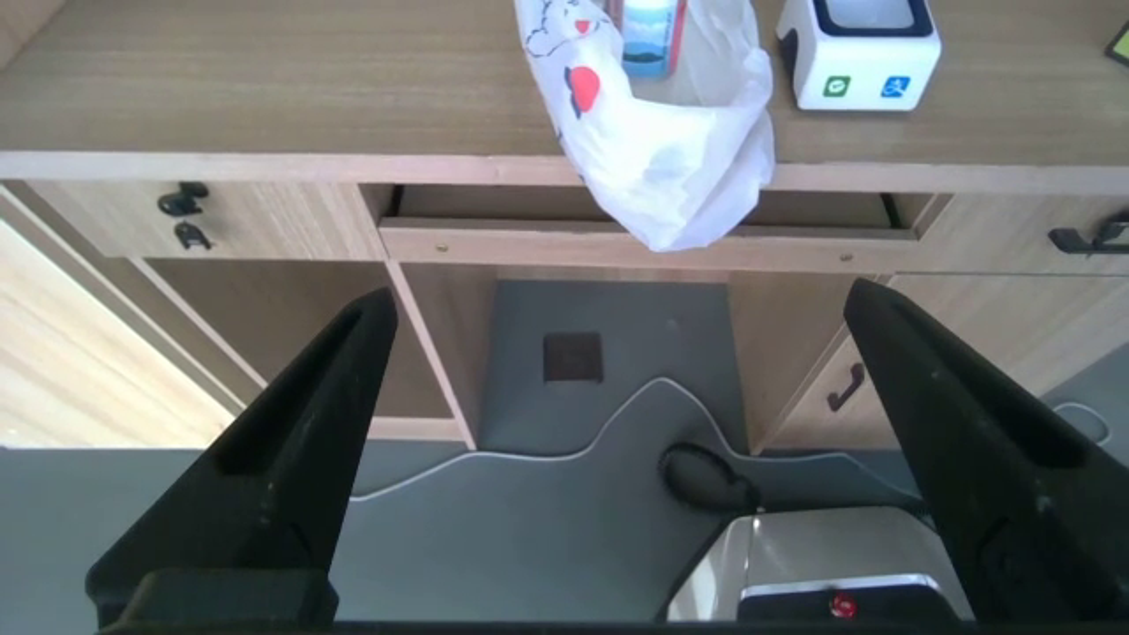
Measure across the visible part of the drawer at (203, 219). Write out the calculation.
Real size ≈ 28.5 cm
Endpoints: (65, 218), (374, 222)
Size in the image = √((374 − 65)² + (222 − 218)²) = 309 px
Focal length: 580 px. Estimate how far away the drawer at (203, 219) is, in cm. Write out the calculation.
Depth = focal length × real size / size in the image = 580 × 28.5 / 309 = 53.5 cm
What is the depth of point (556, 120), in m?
0.365
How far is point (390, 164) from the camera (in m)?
0.441
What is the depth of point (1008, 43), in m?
0.514
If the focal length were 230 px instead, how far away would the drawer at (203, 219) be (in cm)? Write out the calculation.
Depth = focal length × real size / size in the image = 230 × 28.5 / 309 = 21.2 cm
